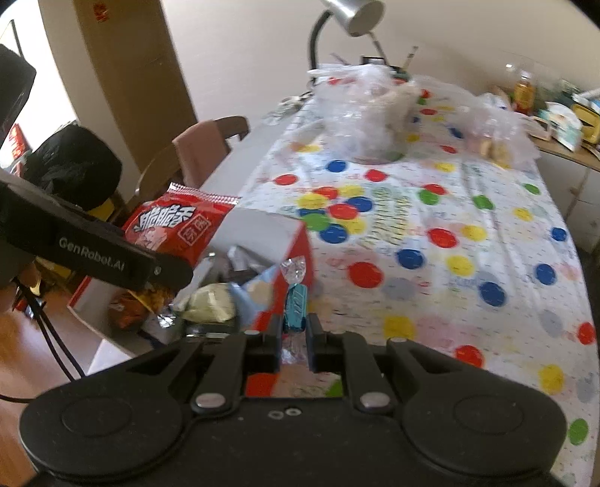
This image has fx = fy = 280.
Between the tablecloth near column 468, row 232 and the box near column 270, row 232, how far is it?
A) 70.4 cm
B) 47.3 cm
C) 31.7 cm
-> C) 31.7 cm
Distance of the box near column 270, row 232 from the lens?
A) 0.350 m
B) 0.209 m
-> A) 0.350 m
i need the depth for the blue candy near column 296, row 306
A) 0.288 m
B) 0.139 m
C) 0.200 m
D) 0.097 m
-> B) 0.139 m
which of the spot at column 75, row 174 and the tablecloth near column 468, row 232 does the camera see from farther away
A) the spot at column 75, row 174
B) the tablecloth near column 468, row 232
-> A) the spot at column 75, row 174
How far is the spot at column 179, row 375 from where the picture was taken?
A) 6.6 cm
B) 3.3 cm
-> A) 6.6 cm
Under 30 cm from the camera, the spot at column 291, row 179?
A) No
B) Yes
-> A) No
